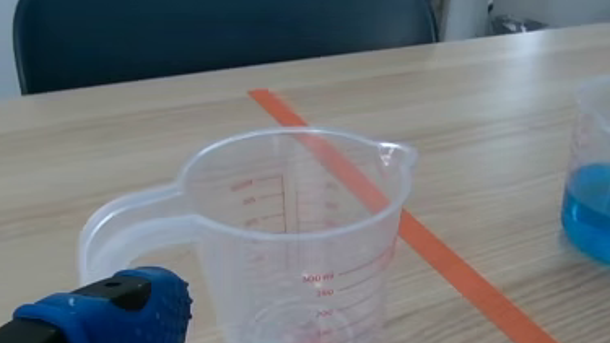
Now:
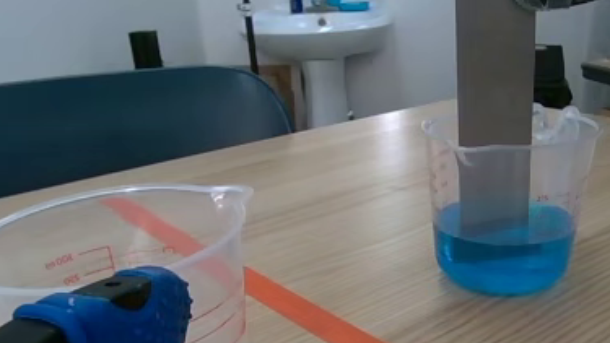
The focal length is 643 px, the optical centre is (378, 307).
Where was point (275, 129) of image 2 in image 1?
[421, 35]
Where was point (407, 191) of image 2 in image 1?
[544, 131]
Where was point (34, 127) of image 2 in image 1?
[197, 7]
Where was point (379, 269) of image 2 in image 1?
[505, 214]
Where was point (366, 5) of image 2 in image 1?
out of view
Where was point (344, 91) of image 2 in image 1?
out of view
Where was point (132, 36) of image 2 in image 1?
out of view
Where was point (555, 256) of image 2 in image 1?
out of view
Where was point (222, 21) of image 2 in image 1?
out of view
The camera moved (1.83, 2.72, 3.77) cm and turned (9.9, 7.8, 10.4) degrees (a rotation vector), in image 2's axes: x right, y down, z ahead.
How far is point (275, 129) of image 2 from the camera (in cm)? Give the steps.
In image 1: (421, 35)
Lens distortion: small
Without the rotation = (421, 35) rotated by (-9.9, -7.8, -10.4) degrees = (296, 161)
Disparity in y = 161 - 129 = 32 px
Pixels from centre = 161 - 307 = -146 px
Depth = (focal length * move down - pixels from centre * move ahead) / disparity = (643 * 2.72 - (-146) * 3.77) / 32 = (1748.96 - (-550.42)) / 32 = 2299.38 / 32 = 71.9 cm
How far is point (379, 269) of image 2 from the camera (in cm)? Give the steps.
In image 1: (505, 214)
Lens distortion: small
Without the rotation = (505, 214) rotated by (-9.9, -7.8, -10.4) degrees = (407, 313)
Disparity in y = 313 - 269 = 44 px
Pixels from centre = 313 - 307 = 6 px
Depth = (focal length * move down - pixels from centre * move ahead) / disparity = (643 * 2.72 - 6 * 3.77) / 44 = (1748.96 - 22.62) / 44 = 1726.34 / 44 = 39.2 cm
